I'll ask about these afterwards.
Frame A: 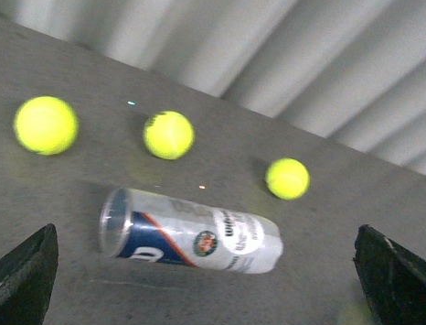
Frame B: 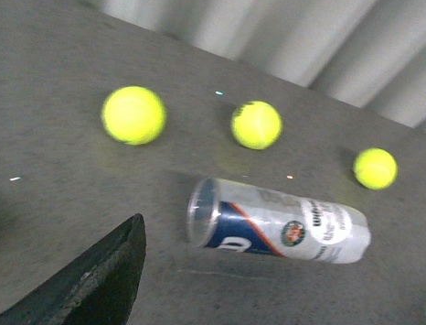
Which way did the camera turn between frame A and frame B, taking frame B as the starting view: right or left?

right

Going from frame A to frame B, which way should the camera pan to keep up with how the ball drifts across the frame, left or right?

right

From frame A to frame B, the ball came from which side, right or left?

left

